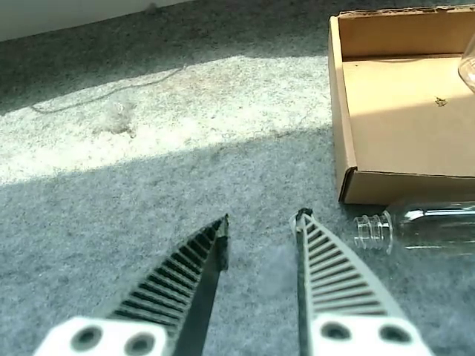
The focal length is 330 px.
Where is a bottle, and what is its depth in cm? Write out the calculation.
Position in the image: (418, 225)
Edges: (414, 201), (414, 249)
Size in pixels = 249 − 201 = 48 px
Actual size ≈ 2.7 cm
Depth = focal length × actual size / size in pixels = 330 × 2.7 / 48 = 18.6 cm
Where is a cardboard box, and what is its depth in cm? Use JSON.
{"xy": [403, 105], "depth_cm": 26.1}
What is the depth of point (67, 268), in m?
0.226
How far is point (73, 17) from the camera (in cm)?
37.8
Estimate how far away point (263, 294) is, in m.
0.200
